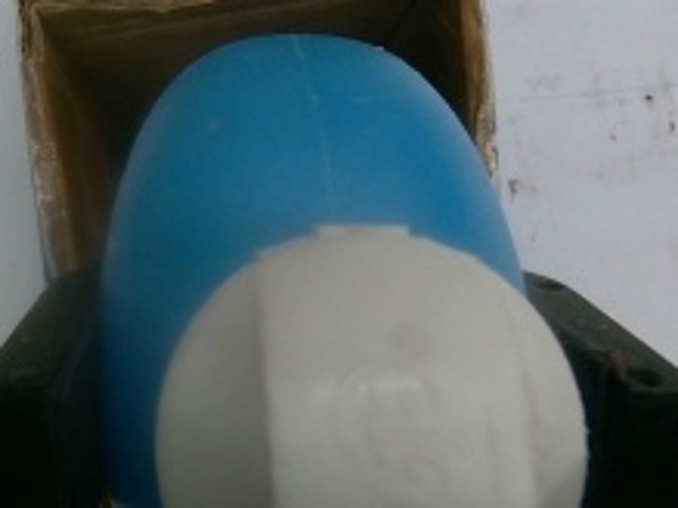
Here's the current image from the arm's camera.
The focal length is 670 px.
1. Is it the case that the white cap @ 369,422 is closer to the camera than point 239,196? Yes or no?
yes
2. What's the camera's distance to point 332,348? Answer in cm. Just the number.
5.6
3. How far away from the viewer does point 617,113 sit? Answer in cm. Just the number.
33.4
